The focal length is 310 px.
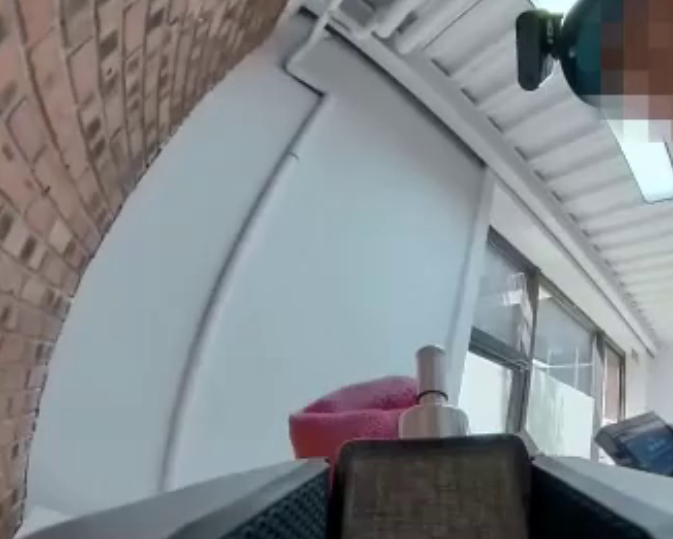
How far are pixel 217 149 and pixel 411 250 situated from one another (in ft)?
2.704

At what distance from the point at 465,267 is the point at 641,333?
2.908 metres

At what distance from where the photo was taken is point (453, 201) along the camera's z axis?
1505 millimetres

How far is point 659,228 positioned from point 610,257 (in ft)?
1.823

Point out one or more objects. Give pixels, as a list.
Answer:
- pump (434, 395)
- cloth (351, 411)

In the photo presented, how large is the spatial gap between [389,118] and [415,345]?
106.4 cm

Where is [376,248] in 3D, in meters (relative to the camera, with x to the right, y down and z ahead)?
(0.154, -0.083, 1.243)

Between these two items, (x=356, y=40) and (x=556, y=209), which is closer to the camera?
(x=356, y=40)

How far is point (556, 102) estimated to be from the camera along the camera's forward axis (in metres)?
1.300

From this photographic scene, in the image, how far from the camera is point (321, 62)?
4.381 ft

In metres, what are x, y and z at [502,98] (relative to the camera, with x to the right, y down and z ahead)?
(0.839, -0.992, 1.463)

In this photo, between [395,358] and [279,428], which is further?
[395,358]

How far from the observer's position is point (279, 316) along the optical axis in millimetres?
1031

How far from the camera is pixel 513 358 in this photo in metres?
1.816

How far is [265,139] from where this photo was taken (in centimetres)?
116.1

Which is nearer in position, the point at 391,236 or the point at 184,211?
the point at 184,211

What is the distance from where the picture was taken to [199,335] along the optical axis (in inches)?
36.57

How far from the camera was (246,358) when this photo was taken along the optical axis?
3.140 feet
